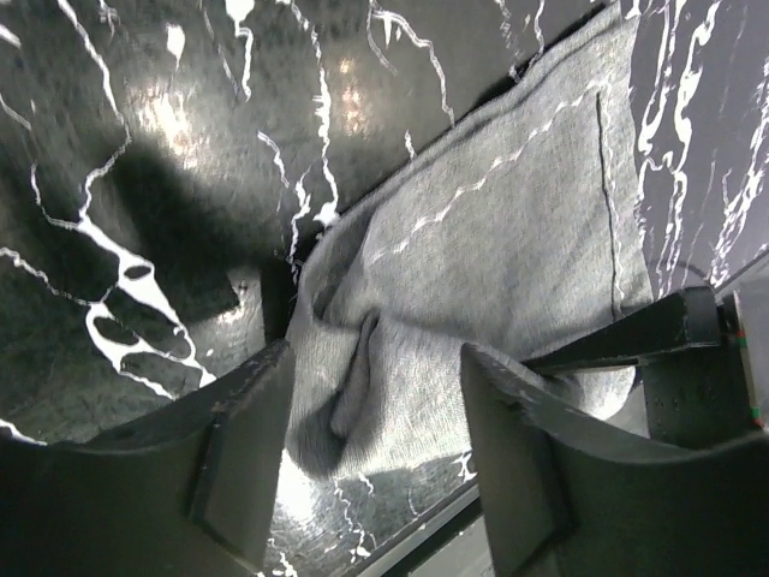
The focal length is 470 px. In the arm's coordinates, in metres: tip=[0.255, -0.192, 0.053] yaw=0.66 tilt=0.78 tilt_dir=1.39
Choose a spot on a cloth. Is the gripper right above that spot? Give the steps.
Cloth: at (500, 243)
Spot straight below the gripper: (322, 313)
Offset right in the picture ≈ 0.098 m
Offset up in the picture ≈ 0.012 m
Picture right, in the arm's axes = (cos(yaw), sin(yaw)) = (cos(0.66), sin(0.66)) = (0.790, 0.613)
Picture up, in the arm's axes = (-sin(yaw), cos(yaw)) = (-0.613, 0.790)
Move = offset right * picture right + offset up * picture up = 0.098 * (0.790, 0.613) + 0.012 * (-0.613, 0.790) = (0.070, 0.070) m
New position = tip + move = (0.255, -0.192) + (0.070, 0.070) = (0.325, -0.122) m
Length of the move = sqrt(0.070^2 + 0.070^2) = 0.099 m
Lined up (within 0.02 m)? 0.099 >= 0.02, so no
